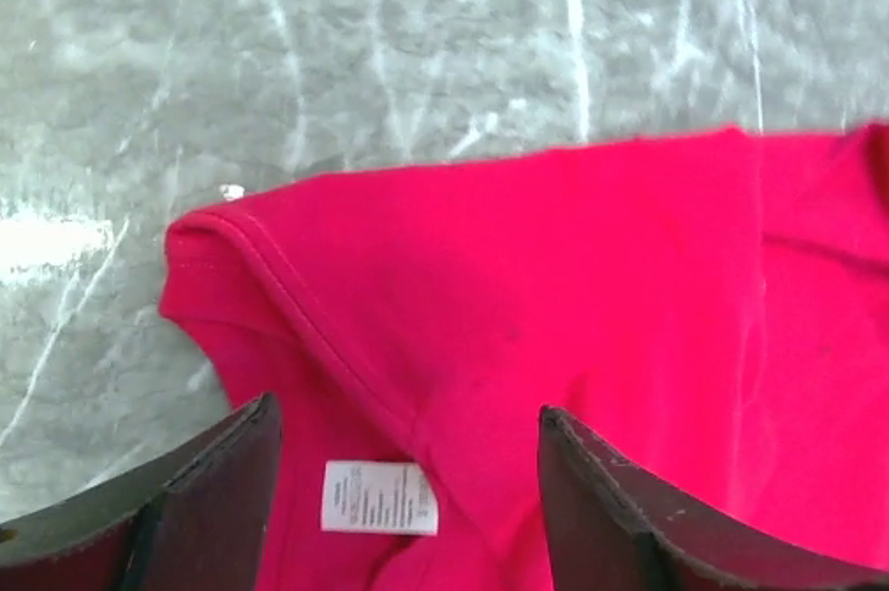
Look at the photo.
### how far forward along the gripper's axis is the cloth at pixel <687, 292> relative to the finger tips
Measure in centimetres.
11.2 cm

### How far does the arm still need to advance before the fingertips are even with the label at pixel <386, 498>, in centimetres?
3.5 cm

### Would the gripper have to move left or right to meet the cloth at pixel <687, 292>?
Right

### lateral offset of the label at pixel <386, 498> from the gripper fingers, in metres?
Left 0.013 m

